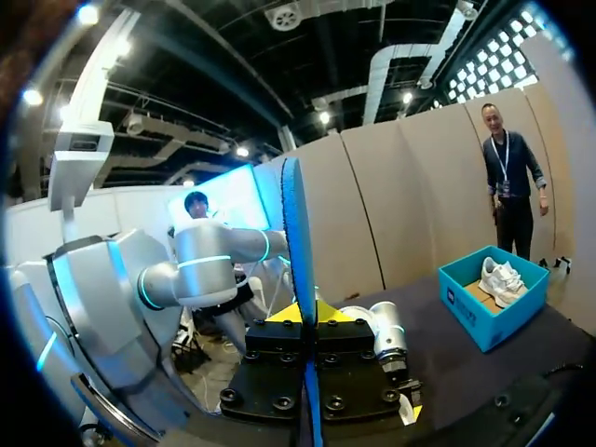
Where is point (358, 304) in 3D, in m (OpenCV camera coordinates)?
(0.225, 0.364, 0.872)

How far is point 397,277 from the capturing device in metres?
1.857

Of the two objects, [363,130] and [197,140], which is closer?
[363,130]

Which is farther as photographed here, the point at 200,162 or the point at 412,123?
the point at 200,162

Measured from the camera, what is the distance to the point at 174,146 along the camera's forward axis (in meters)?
3.554

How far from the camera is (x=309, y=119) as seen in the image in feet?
16.835

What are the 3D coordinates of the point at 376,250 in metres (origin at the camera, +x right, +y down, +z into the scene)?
(0.647, 0.217, 1.853)

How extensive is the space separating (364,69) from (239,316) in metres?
5.531

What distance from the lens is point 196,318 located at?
2403 millimetres

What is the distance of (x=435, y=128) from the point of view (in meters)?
1.465

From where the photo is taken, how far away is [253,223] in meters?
1.782

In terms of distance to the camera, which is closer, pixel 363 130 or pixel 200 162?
pixel 363 130

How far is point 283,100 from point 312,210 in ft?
13.136

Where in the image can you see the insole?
(296, 233)

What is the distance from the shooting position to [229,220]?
1.768 m

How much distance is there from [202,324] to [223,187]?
2.110 meters

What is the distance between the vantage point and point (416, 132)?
159.0cm

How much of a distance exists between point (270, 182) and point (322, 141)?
71.0cm
